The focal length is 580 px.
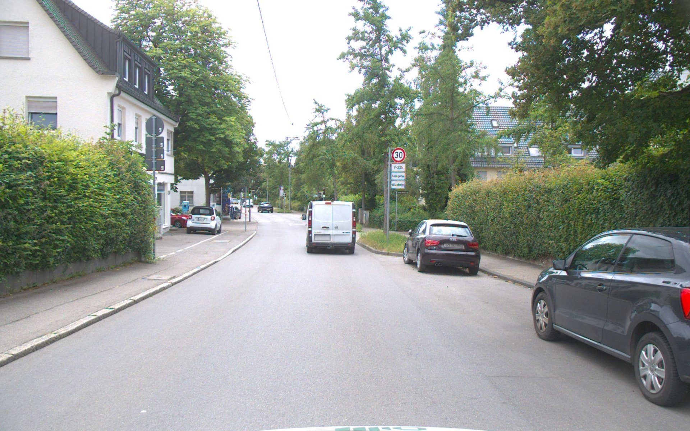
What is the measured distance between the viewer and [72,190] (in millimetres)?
11553

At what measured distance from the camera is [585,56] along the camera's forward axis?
9.39m

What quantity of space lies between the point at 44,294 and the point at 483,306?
7.60 metres

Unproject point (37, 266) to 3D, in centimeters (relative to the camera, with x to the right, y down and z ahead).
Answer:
(-577, 96, 1069)

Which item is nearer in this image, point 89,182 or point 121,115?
point 89,182

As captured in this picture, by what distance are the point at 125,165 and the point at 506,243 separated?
12.4 m

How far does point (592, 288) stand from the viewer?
20.2 feet

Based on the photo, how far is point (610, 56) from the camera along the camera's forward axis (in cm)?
980

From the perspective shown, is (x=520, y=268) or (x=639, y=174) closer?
(x=639, y=174)

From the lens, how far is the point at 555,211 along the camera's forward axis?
51.1ft

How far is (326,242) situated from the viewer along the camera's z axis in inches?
834

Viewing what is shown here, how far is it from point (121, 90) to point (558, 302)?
21.0m

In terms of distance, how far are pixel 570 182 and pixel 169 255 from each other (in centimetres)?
1315

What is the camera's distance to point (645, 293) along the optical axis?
5.19 metres

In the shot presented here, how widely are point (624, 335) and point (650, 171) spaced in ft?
23.1

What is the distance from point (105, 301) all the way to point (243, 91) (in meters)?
32.5

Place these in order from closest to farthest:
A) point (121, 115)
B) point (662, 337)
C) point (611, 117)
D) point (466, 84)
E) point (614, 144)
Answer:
point (662, 337) < point (611, 117) < point (614, 144) < point (121, 115) < point (466, 84)

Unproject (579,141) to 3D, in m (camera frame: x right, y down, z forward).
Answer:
(3.58, -1.05, 9.08)

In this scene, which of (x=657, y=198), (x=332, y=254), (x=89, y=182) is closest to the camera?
(x=657, y=198)

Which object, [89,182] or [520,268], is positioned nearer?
[89,182]

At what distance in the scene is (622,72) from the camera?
9960mm

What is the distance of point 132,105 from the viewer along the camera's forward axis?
86.8 ft

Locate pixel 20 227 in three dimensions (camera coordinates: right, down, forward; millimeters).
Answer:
(-5374, 233, 9441)
